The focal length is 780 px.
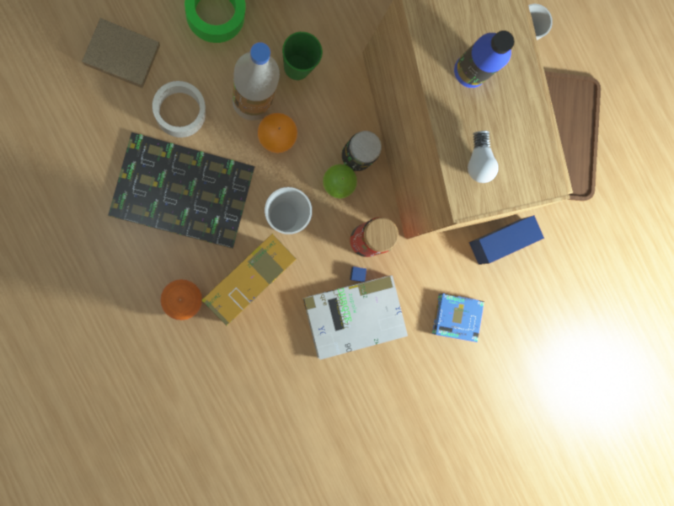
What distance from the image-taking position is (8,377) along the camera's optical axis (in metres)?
1.404

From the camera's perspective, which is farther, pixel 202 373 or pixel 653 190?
pixel 653 190

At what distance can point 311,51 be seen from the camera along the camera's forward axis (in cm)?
147.1

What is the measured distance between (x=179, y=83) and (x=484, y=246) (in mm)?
641

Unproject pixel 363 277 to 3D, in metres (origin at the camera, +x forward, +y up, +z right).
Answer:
(1.484, -0.047, 0.050)

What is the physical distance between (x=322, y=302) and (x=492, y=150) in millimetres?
442

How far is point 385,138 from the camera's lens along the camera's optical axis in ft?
4.935

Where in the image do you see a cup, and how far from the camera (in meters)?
(288, 210), 1.492 meters

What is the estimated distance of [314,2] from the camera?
1.526 meters

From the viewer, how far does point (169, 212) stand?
4.763 ft

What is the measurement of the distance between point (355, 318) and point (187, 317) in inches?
12.20

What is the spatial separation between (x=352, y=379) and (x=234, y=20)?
707mm

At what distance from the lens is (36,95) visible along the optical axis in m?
1.438

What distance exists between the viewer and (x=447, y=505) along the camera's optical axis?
4.954 feet

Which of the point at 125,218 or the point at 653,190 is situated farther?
the point at 653,190

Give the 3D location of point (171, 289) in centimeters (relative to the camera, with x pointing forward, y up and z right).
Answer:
(139.4, -6.5, -29.5)

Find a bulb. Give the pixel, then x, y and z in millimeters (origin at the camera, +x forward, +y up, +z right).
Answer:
(482, 158), at (1177, 141, 218)

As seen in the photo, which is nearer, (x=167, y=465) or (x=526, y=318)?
(x=167, y=465)

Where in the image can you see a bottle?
[484,58]

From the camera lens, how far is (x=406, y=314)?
1519 mm
